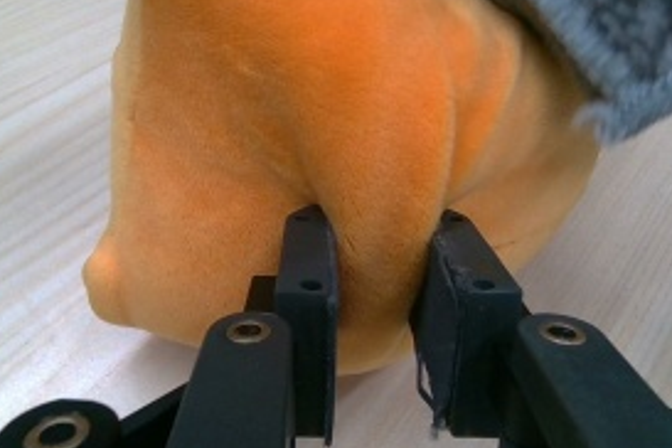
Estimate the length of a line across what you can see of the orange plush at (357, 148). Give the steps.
Real span ≈ 9.8 cm
Edge pixels: (114, 113), (585, 181)
Apparent span = √((585 - 114)² + (181 - 113)²) = 476 px
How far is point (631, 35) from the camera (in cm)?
9.1
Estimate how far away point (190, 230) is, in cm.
9.5
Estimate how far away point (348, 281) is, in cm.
9.3
